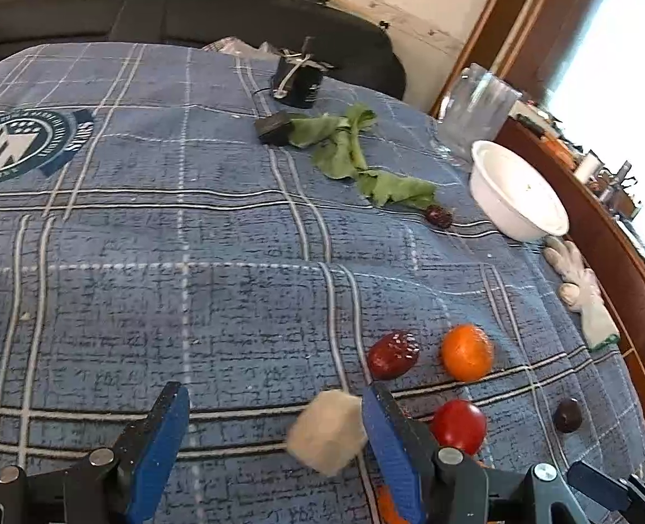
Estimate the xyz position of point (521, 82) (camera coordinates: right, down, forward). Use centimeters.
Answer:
(70.9, -63.5, 93.1)

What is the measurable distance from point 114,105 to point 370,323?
29.5cm

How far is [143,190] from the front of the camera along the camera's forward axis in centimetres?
19.3

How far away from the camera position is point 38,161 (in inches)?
6.95

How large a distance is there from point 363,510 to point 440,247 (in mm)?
208

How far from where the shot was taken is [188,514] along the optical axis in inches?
3.59

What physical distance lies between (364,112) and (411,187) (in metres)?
0.15

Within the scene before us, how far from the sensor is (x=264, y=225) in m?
0.21

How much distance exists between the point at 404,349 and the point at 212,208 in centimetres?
13.9

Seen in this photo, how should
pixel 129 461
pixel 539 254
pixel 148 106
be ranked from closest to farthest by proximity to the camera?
pixel 129 461, pixel 148 106, pixel 539 254

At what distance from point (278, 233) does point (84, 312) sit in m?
0.12

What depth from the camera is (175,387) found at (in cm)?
10.0

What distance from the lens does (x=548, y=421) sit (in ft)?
0.64

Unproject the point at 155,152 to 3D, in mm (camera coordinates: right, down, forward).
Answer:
(-121, -85, 225)

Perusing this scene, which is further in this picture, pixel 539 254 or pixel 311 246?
pixel 539 254

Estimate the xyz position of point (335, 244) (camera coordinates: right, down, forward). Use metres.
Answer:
(0.008, -0.011, 0.215)

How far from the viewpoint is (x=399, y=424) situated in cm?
8.7

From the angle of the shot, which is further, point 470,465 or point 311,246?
point 311,246

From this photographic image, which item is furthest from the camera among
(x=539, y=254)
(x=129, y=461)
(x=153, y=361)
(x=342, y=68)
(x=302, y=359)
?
(x=342, y=68)

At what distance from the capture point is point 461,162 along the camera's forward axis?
452 mm

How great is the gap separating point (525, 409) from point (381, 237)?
0.16 meters

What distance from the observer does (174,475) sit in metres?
0.10
